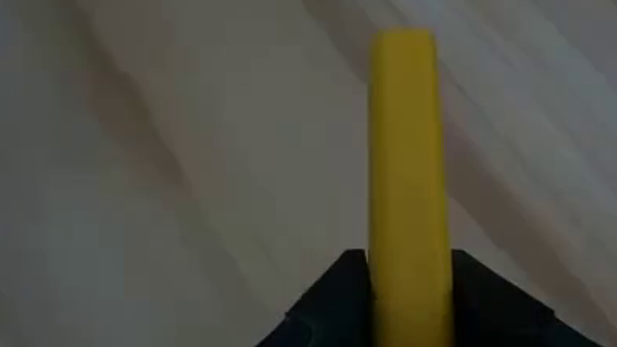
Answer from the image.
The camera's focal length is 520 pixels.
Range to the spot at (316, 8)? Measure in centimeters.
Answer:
I'd say 31.2 cm.
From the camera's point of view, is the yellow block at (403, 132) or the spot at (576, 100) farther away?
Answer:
Farther: the spot at (576, 100)
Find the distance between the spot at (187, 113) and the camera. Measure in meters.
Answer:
0.272 m from the camera.
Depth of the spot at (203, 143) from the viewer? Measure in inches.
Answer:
Depth: 10.4 in.
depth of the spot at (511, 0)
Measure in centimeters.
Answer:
Somewhere near 33.4 cm.
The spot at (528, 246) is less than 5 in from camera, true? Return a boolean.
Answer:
false
